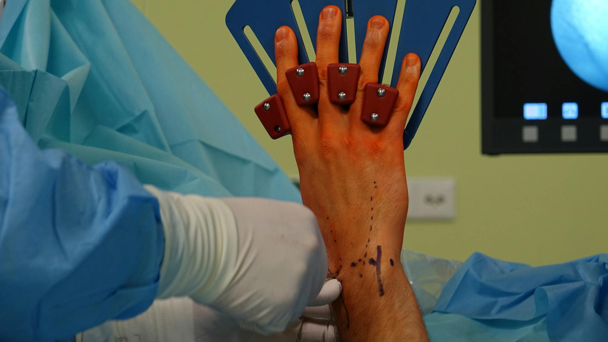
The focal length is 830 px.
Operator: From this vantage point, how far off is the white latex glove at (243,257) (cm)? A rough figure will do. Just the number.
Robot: 65
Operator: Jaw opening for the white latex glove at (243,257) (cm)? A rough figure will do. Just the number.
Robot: 9
